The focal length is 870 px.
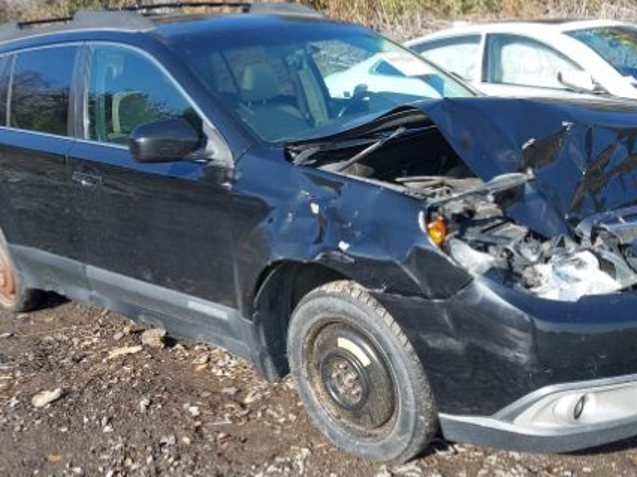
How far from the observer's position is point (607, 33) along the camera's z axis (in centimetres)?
747

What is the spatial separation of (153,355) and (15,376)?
74 centimetres

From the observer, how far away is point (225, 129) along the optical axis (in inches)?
153

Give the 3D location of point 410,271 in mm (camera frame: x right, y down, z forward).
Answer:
(335, 120, 3148)

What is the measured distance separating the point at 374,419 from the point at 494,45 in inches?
193

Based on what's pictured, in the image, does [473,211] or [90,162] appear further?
[90,162]

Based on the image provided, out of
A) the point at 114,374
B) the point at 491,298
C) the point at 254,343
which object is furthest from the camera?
the point at 114,374

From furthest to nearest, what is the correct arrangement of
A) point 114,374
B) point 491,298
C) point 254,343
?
point 114,374 → point 254,343 → point 491,298

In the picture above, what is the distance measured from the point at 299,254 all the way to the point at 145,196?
1.05m

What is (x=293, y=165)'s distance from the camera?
3626 mm

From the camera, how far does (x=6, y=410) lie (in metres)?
4.39

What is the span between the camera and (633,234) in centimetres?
326

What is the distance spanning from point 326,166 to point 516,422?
4.26ft

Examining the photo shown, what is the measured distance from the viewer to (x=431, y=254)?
10.2 ft

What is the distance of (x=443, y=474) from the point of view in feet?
11.5

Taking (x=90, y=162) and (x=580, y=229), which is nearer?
(x=580, y=229)

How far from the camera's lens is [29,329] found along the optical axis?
553 centimetres

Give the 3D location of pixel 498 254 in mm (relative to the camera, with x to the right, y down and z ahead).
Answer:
(648, 59, 3099)

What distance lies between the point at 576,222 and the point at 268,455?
5.34 ft

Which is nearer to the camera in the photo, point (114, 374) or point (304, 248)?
point (304, 248)

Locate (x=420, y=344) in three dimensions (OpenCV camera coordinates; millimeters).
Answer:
(378, 392, 3189)

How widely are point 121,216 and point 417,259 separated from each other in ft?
6.00

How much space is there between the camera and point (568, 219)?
328 cm
